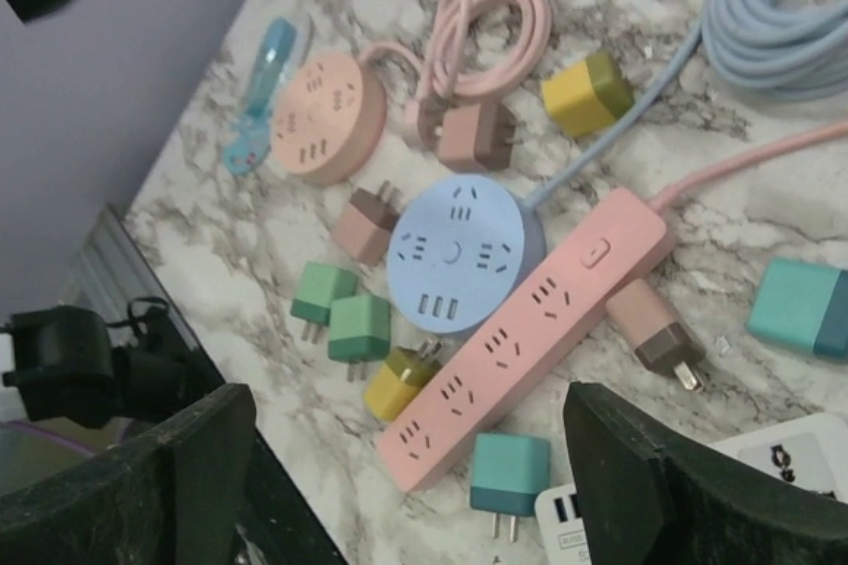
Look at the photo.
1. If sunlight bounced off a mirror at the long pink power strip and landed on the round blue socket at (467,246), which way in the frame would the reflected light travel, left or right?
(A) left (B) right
A
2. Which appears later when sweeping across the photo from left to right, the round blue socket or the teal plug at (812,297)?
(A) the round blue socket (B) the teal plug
B
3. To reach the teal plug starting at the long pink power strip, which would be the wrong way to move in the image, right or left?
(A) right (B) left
B
